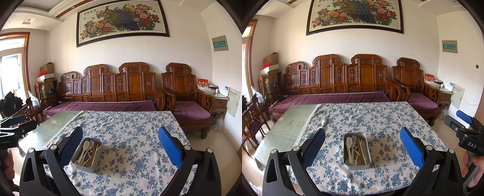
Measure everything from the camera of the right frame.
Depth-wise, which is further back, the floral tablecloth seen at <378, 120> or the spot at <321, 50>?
the spot at <321, 50>
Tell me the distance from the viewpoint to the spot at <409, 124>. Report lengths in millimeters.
643 mm
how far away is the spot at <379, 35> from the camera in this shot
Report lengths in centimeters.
129.1 cm
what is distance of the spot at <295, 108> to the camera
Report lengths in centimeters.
82.3 cm
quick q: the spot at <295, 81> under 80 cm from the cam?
no
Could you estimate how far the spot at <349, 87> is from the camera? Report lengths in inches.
60.5 in
